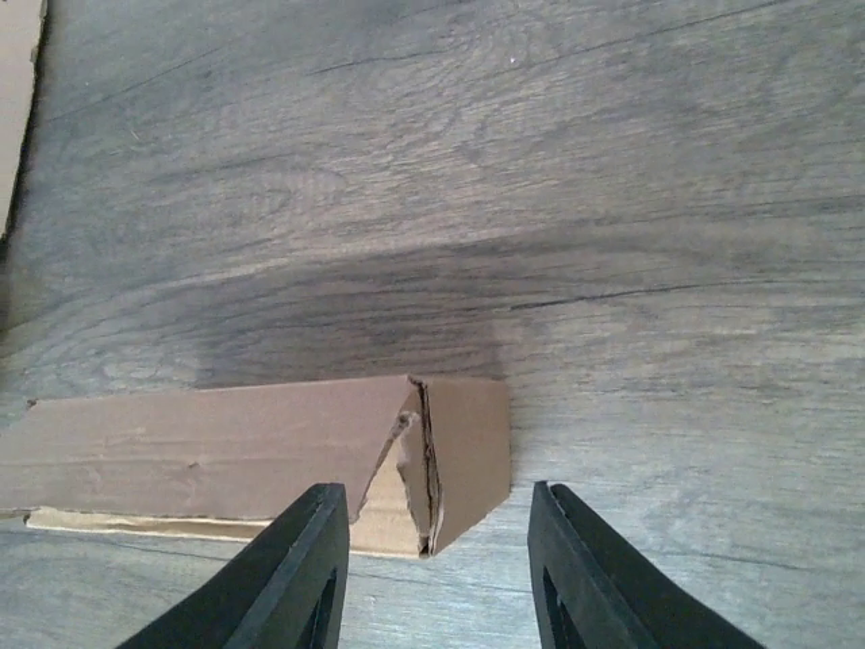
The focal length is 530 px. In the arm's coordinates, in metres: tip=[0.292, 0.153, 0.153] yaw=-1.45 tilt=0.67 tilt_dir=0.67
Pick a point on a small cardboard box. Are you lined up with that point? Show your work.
Small cardboard box: at (208, 463)
Where the gripper would land if lowered straight down: (564, 443)
Gap right in the picture ≈ -0.080 m
Gap up in the picture ≈ 0.002 m
Picture right, in the arm's axes = (cos(yaw), sin(yaw)) = (cos(-1.45), sin(-1.45)) = (0.121, -0.993)
Picture up, in the arm's axes = (-sin(yaw), cos(yaw)) = (0.993, 0.121)
Move = gap right × picture right + gap up × picture up = -0.080 × (0.121, -0.993) + 0.002 × (0.993, 0.121) = (-0.008, 0.080) m
Target = tip + move = (0.292, 0.153) + (-0.008, 0.080) = (0.284, 0.233) m
Distance to move = √((-0.008)² + 0.080²) = 0.080 m
Lined up (within 0.02 m)? 0.080 ≥ 0.02, so no
